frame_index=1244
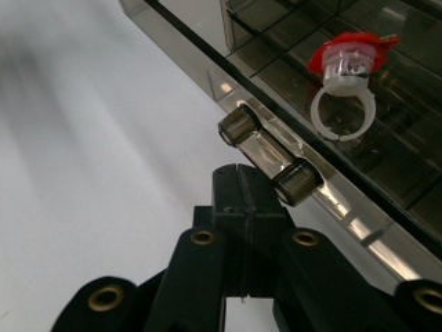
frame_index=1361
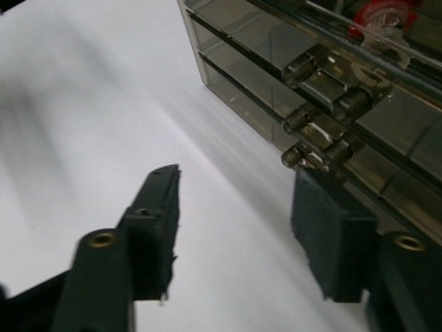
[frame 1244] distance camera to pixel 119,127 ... 21.3cm
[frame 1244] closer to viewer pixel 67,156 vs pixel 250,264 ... Pixel 250,264
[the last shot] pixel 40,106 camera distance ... 27.5cm
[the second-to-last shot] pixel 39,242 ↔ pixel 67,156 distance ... 6.1cm
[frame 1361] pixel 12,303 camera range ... 5.7cm
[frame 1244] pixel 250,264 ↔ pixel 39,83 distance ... 25.4cm
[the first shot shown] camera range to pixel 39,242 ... 18.4cm
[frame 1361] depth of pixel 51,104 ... 27.3cm
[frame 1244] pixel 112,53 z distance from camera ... 24.7cm
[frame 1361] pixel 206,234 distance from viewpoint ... 18.5cm
